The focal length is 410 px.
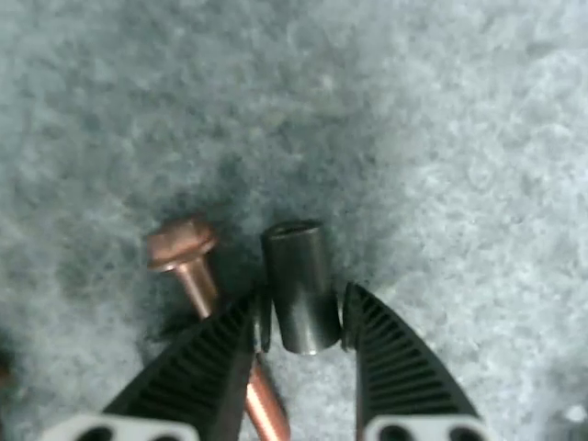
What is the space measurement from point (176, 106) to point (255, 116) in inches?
0.84

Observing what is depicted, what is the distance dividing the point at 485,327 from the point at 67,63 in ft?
0.47

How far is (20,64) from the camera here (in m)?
0.11

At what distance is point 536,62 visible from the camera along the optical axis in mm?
126

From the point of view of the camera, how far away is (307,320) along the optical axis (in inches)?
4.23

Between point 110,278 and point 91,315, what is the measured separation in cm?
1.2

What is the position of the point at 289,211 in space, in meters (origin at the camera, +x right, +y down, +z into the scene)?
(-0.005, -0.003, 0.120)

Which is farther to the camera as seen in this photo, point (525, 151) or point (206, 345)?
point (525, 151)

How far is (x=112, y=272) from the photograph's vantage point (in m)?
0.12

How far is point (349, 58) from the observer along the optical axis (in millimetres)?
118

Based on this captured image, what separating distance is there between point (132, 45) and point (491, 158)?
0.351 ft

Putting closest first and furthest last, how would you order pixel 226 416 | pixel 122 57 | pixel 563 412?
pixel 226 416, pixel 122 57, pixel 563 412

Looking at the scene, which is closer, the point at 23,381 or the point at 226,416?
the point at 226,416

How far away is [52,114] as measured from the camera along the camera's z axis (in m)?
0.11

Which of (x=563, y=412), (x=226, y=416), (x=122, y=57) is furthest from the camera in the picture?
(x=563, y=412)

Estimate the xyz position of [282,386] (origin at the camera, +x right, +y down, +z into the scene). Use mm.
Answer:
(-7, 50, 125)

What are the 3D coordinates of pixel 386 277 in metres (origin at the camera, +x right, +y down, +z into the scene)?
(0.025, 0.017, 0.126)

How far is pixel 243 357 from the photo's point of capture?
99 millimetres

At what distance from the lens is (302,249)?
0.10 meters

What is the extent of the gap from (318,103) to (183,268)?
5.9cm

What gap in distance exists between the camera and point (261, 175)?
0.387ft

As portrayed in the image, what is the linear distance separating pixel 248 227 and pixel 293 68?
0.152 feet

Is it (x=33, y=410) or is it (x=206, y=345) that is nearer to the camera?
(x=206, y=345)
